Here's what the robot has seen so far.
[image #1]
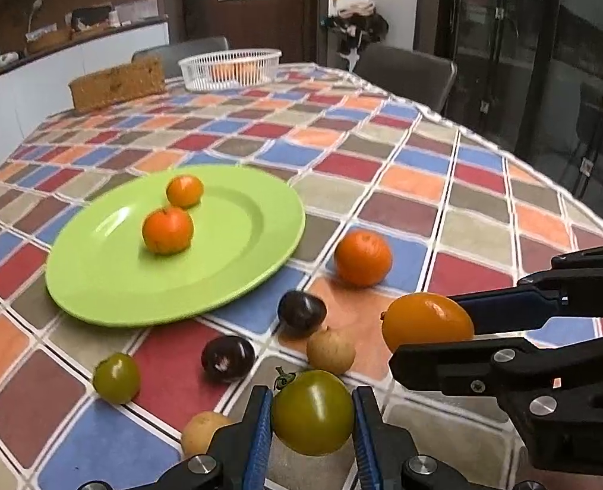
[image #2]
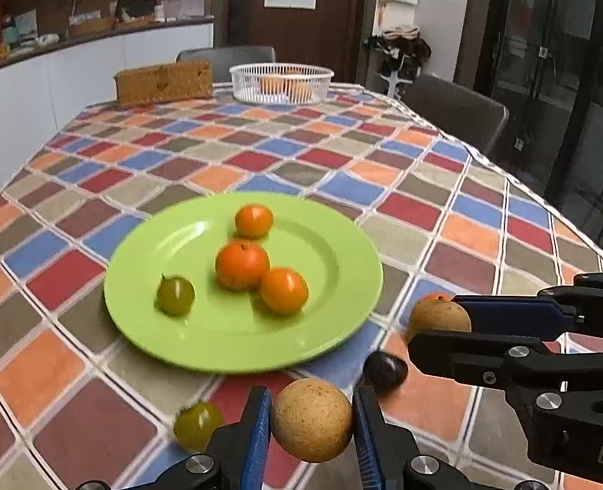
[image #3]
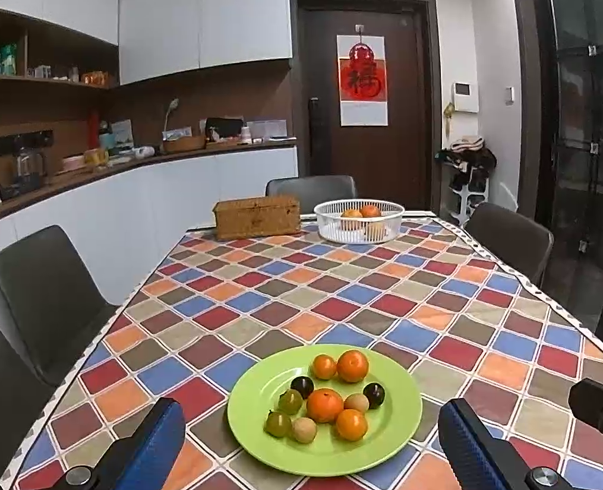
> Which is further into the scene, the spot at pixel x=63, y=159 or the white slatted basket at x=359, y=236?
the spot at pixel x=63, y=159
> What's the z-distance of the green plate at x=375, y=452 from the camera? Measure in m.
0.305 meters
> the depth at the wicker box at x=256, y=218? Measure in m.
1.077 meters
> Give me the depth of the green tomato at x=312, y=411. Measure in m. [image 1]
0.104 meters
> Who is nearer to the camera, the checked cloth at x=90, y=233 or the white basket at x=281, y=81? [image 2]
the checked cloth
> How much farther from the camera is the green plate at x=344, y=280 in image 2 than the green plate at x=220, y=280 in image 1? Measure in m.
0.042 meters
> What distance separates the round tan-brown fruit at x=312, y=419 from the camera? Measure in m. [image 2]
0.099 meters
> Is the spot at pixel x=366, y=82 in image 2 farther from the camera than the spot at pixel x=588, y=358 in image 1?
yes
